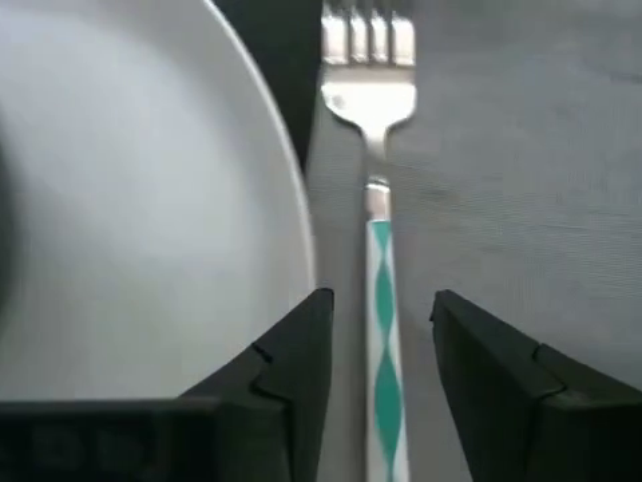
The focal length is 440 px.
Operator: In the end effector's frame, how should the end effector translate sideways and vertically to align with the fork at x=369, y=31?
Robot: Left by 5 millimeters, then up by 69 millimeters
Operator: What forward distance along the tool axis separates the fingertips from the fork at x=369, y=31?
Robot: 63 millimeters
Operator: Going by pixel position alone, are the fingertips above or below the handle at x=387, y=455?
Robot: Above
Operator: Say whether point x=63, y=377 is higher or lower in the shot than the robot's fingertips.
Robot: Lower
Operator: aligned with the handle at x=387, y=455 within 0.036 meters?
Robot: Nope
